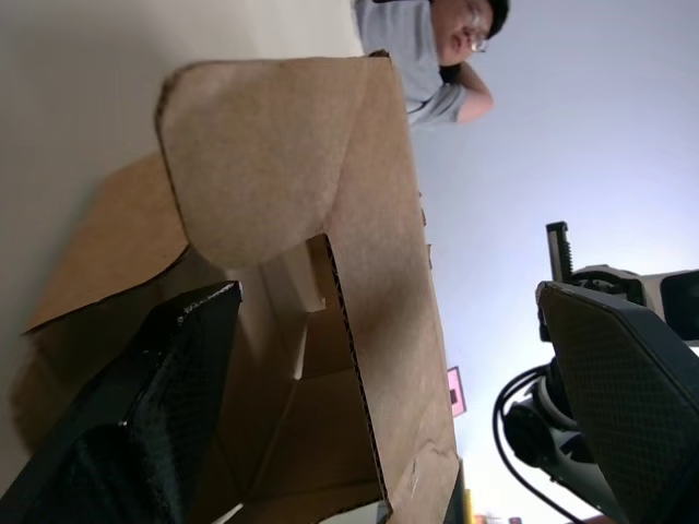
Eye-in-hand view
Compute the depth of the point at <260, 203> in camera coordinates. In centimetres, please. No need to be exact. Looks like 6 centimeters.
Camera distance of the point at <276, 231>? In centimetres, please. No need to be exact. About 6 centimeters from the camera.
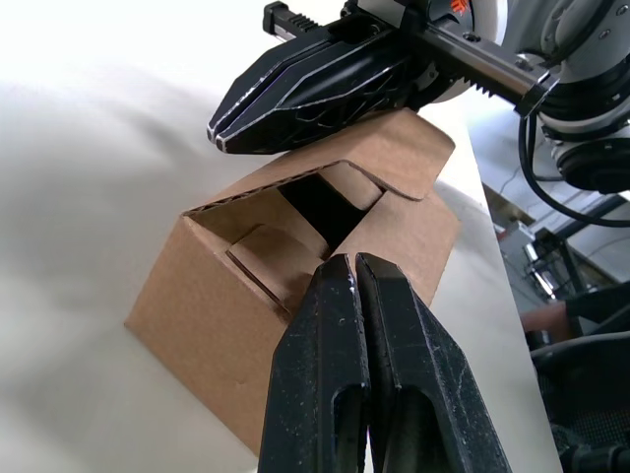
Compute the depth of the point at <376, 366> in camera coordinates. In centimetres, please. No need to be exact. Looks like 6 centimeters.
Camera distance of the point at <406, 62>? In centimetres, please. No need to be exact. About 13 centimeters from the camera.
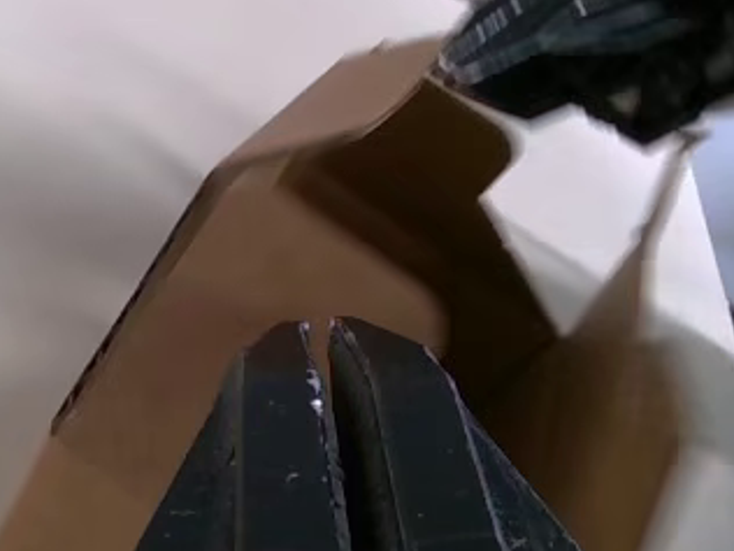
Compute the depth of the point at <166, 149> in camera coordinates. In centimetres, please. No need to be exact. Looks like 29 centimeters.
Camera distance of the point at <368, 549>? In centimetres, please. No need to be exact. About 7 centimeters from the camera.
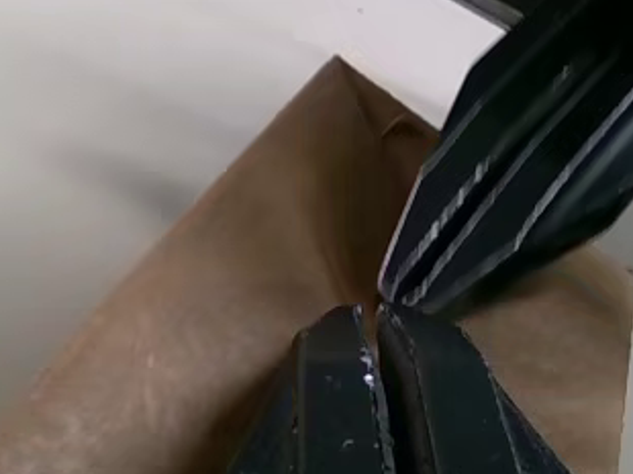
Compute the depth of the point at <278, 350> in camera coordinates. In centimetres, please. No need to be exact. Looks like 10 centimeters.
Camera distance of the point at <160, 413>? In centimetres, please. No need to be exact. About 9 centimeters from the camera.
